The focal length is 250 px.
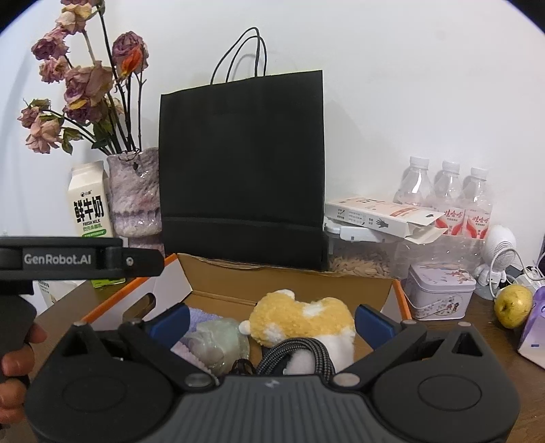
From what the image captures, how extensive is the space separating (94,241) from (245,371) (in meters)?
0.17

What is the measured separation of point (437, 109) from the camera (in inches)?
12.41

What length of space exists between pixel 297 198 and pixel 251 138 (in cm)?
9.7

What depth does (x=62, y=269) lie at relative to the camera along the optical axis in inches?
3.39

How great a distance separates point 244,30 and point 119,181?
348mm

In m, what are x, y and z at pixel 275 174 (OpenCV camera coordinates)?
(0.003, -0.089, 0.309)

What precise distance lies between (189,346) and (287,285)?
164 mm

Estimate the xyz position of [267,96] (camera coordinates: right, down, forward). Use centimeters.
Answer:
(-0.7, -18.5, 27.6)

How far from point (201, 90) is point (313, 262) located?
289 mm

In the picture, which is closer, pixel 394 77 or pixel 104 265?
pixel 104 265

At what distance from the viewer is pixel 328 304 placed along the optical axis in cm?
22.3

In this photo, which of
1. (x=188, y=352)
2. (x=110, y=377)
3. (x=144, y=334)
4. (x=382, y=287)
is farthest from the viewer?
(x=382, y=287)

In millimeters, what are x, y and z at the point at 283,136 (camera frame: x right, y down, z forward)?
(12, -132, 288)

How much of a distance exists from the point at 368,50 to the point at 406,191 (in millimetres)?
251

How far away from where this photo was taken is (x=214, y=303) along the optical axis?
0.37 m

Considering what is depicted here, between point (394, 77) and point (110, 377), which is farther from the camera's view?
point (394, 77)

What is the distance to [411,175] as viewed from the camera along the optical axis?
0.35m

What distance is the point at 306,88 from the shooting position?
25.5 centimetres

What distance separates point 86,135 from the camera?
0.32 meters

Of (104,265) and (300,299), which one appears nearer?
(104,265)

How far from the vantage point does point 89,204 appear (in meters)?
0.35

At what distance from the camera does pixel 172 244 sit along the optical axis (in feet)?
1.27

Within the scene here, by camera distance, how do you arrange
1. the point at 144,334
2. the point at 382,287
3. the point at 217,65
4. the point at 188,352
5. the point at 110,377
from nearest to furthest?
the point at 110,377
the point at 144,334
the point at 188,352
the point at 382,287
the point at 217,65
